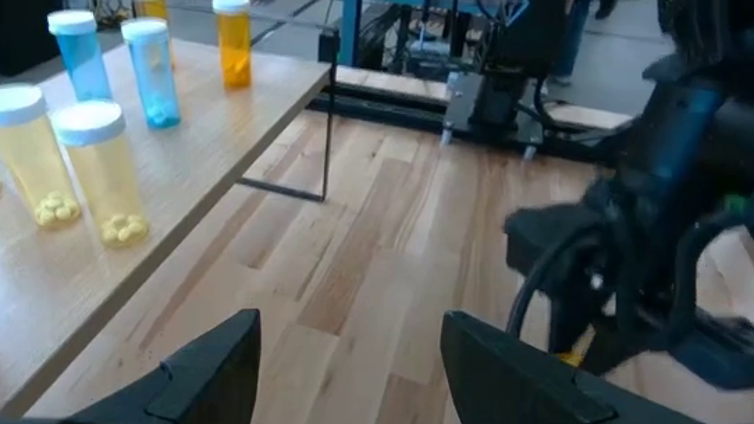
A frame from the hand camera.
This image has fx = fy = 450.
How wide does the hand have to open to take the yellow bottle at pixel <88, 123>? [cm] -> Around 2.4 cm across.
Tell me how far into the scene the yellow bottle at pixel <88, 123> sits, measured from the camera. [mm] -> 176 mm or so.
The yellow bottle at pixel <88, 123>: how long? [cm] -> around 6.5 cm
